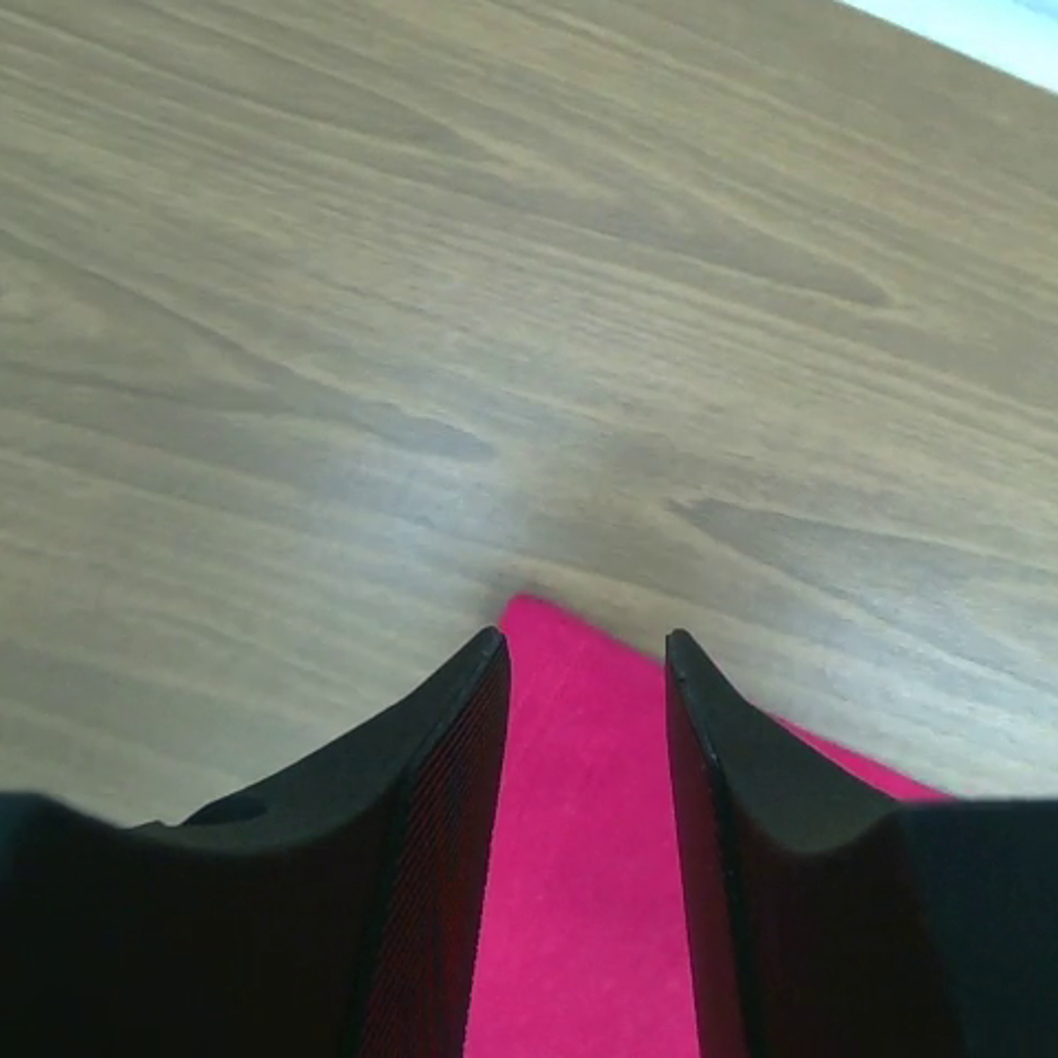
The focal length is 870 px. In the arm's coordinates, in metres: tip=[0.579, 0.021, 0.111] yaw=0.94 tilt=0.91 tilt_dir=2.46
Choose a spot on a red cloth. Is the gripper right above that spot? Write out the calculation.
Red cloth: at (580, 968)
Going straight down, the gripper lands at: (573, 621)
Error right in the picture ≈ 0.003 m
Error up in the picture ≈ -0.093 m
Picture right, in the arm's axes = (cos(yaw), sin(yaw)) = (cos(0.94), sin(0.94)) = (0.590, 0.808)
Picture up, in the arm's axes = (-sin(yaw), cos(yaw)) = (-0.808, 0.590)
Move = error right * picture right + error up * picture up = 0.003 * (0.590, 0.808) + (-0.093) * (-0.808, 0.590) = (0.077, -0.052) m
Target = tip + move = (0.579, 0.021) + (0.077, -0.052) = (0.656, -0.031) m
Length of the move = sqrt(0.077^2 + (-0.052)^2) = 0.093 m
Lined up (within 0.02 m)? 0.093 >= 0.02, so no
